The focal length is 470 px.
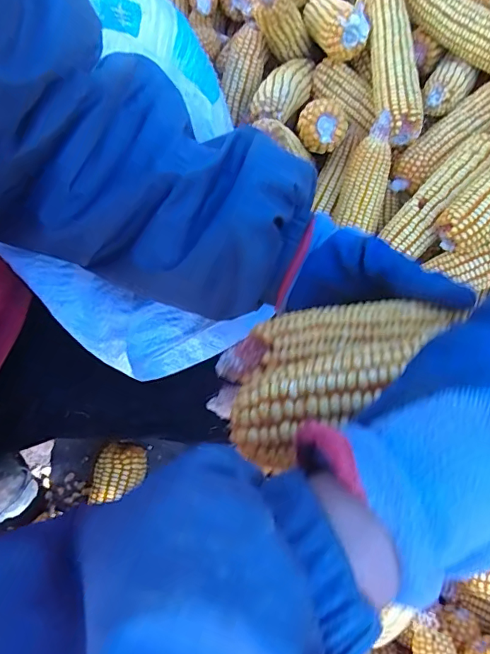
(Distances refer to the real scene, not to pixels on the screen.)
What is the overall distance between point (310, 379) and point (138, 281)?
6.54 inches

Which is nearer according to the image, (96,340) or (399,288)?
(399,288)

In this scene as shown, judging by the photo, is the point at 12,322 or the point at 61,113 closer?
the point at 61,113

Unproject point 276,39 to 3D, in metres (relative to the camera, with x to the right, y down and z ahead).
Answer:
(0.045, -0.373, 0.610)

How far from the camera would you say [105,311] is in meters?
0.394

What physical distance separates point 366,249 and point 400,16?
440mm

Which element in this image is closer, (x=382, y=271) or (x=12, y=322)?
(x=382, y=271)

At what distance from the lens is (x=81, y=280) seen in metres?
0.391

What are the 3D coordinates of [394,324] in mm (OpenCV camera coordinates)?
(86, -2, 255)

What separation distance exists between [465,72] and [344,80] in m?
0.153

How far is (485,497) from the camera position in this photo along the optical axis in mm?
140

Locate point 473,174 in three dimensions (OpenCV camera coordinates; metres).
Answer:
(0.248, -0.164, 0.480)

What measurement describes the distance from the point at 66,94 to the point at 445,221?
14.48 inches

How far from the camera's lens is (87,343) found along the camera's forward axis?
0.388 m

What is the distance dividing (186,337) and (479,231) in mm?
308

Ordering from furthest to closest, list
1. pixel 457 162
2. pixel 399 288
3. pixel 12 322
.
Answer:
1. pixel 457 162
2. pixel 12 322
3. pixel 399 288

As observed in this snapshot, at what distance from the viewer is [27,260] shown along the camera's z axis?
37.7cm

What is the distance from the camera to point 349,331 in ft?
0.842

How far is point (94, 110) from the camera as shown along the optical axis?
291 millimetres

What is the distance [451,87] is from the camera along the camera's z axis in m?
0.540

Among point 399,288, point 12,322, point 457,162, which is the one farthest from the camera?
point 457,162

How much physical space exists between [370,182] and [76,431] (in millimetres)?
405

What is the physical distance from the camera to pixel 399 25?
1.816 ft
